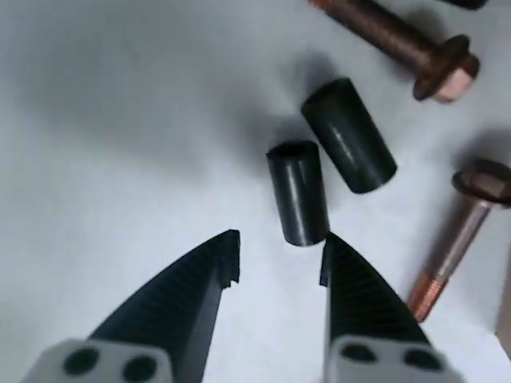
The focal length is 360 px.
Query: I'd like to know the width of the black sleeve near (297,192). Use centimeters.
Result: roughly 2 centimeters
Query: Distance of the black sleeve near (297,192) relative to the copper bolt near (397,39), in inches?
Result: roughly 2 inches
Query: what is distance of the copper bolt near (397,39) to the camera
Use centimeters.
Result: roughly 10 centimeters
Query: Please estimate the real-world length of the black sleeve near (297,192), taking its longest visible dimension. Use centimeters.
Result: roughly 4 centimeters
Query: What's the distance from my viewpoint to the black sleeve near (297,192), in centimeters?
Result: roughly 12 centimeters
